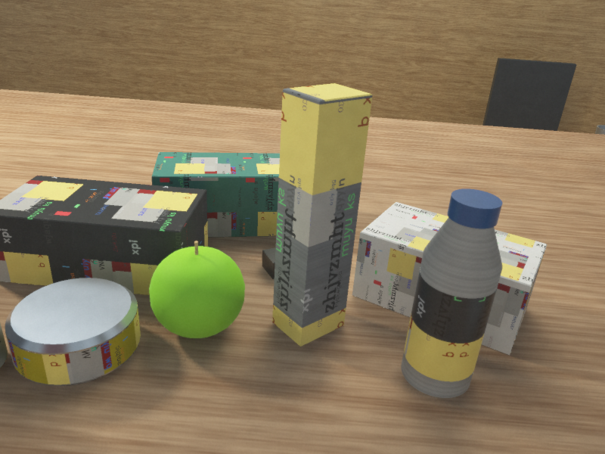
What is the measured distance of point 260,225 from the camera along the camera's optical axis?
532mm

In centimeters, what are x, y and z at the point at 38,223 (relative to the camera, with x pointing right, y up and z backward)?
(-21.1, 0.3, -40.7)

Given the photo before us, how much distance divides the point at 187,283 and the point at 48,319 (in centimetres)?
9.4

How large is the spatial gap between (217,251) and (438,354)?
0.173 meters

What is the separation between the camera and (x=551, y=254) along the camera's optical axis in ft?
1.786

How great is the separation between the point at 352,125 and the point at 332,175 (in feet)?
0.115

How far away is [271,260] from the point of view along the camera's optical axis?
46.1 centimetres

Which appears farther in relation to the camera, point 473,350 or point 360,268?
point 360,268

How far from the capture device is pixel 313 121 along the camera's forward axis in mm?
310

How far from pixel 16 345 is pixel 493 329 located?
336 millimetres

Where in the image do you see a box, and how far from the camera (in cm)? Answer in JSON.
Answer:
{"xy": [96, 230], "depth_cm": 40.6}

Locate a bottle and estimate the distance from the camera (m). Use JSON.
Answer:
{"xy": [454, 296], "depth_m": 0.312}

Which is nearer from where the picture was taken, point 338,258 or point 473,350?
point 473,350

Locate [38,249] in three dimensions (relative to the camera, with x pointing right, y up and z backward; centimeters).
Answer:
(-21.8, -1.8, -41.8)

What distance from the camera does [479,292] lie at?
31.0 cm

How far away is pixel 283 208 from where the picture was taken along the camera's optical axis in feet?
1.174

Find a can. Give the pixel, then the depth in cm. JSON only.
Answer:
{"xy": [73, 331], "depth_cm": 33.2}

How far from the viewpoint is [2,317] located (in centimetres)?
39.4

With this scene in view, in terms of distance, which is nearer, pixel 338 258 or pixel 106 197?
pixel 338 258

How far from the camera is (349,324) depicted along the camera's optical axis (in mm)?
414
